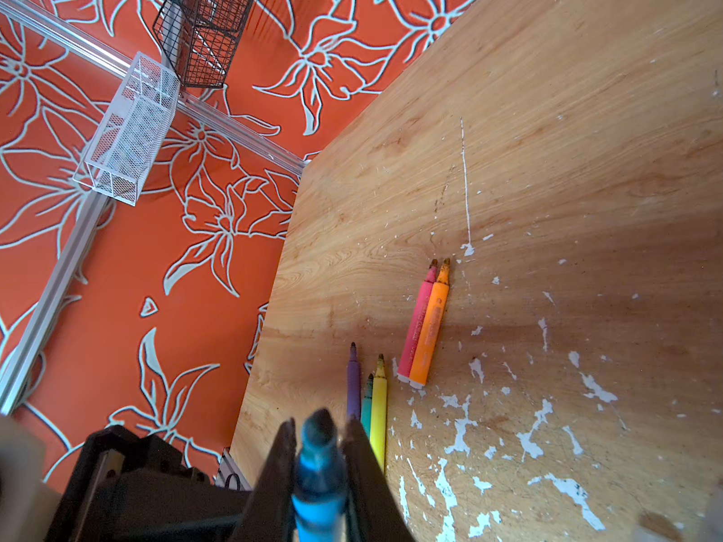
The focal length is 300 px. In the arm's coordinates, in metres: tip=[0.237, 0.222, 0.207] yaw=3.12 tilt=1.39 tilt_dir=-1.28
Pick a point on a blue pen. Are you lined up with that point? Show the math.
Blue pen: at (318, 493)
Where the gripper would land if lowered vertically: (614, 486)
Offset right in the picture ≈ 0.021 m (measured in the arm's xy plane; from this camera angle, the point appears left of the landing spot)
Offset up in the picture ≈ -0.018 m
Picture right, in the arm's axes = (cos(yaw), sin(yaw)) = (cos(3.12), sin(3.12)) = (-1.000, 0.022)
Picture up, in the arm's axes = (-sin(yaw), cos(yaw)) = (-0.022, -1.000)
Move = offset right × picture right + offset up × picture up = 0.021 × (-1.000, 0.022) + (-0.018) × (-0.022, -1.000) = (-0.021, 0.018) m
New position = tip + move = (0.237, 0.222) + (-0.021, 0.018) = (0.216, 0.240) m
Distance to move = √((-0.021)² + 0.018²) = 0.028 m
Lined up (within 0.02 m)? 0.028 ≥ 0.02, so no
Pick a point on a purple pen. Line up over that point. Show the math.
Purple pen: at (352, 380)
Where the gripper would land if lowered vertically: (614, 486)
Offset right in the picture ≈ -0.205 m
Offset up in the picture ≈ 0.125 m
Picture right, in the arm's axes = (cos(yaw), sin(yaw)) = (cos(3.12), sin(3.12)) = (-1.000, 0.022)
Picture up, in the arm's axes = (-sin(yaw), cos(yaw)) = (-0.022, -1.000)
Move = offset right × picture right + offset up × picture up = -0.205 × (-1.000, 0.022) + 0.125 × (-0.022, -1.000) = (0.202, -0.130) m
New position = tip + move = (0.237, 0.222) + (0.202, -0.130) = (0.439, 0.092) m
Distance to move = √(0.202² + (-0.130)²) = 0.240 m
Lined up before moving (within 0.02 m)? 0.240 ≥ 0.02, so no
